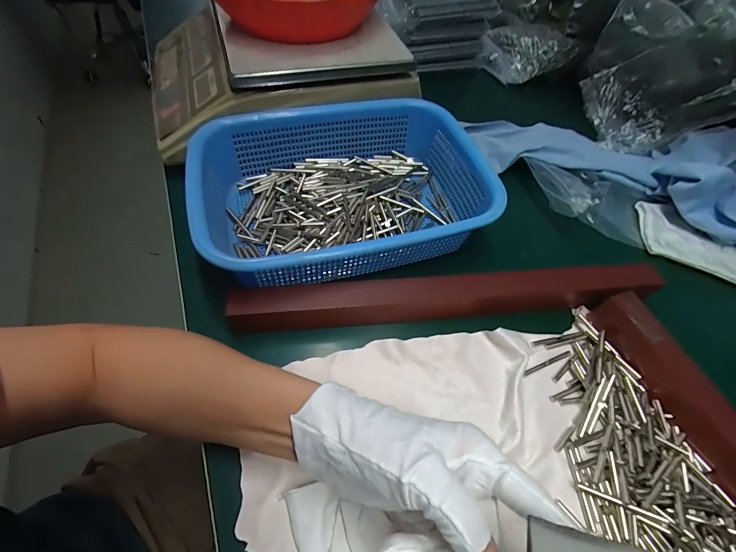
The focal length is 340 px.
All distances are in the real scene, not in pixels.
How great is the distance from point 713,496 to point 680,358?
0.10 meters

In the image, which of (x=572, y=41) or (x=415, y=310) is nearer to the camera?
(x=415, y=310)

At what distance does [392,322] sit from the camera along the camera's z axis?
317mm

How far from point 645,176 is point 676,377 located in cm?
25.9

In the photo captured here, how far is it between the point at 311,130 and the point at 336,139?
0.03 metres

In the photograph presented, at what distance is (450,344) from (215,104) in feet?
1.13

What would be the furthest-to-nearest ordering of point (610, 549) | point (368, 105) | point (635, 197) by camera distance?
1. point (635, 197)
2. point (368, 105)
3. point (610, 549)

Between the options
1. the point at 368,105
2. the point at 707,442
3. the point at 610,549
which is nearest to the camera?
the point at 610,549

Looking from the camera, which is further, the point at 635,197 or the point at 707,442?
the point at 635,197

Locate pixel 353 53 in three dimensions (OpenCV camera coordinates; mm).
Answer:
(-16, -245, 371)

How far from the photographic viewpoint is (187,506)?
1.273 feet

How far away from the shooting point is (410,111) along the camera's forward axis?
16.07 inches

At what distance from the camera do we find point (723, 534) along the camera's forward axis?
0.725ft

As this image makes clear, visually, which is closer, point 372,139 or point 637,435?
point 637,435

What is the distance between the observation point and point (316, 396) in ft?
0.65

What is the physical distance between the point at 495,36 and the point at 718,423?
619mm

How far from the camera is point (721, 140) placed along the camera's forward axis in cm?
38.0

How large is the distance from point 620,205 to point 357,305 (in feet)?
1.20

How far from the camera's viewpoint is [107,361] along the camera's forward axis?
0.23 metres

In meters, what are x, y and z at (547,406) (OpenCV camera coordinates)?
(0.151, 0.109, 0.284)

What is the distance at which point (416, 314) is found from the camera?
1.036 feet

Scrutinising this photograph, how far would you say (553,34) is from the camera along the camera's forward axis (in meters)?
0.57

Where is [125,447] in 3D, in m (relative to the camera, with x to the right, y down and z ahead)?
(-0.299, 0.211, 0.416)
